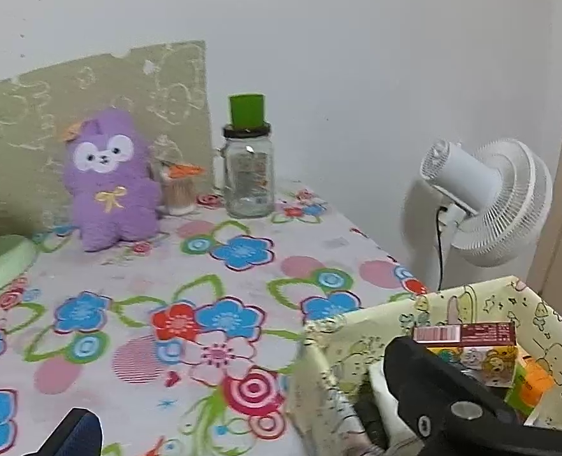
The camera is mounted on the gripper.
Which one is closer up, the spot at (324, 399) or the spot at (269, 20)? the spot at (324, 399)
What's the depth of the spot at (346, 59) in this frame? approx. 71.6 cm
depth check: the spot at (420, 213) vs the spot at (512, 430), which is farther the spot at (420, 213)
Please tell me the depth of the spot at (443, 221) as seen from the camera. approx. 76.7 cm
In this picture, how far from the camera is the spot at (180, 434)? approx. 26.6 cm
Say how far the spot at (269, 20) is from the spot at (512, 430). approx. 71.3 cm
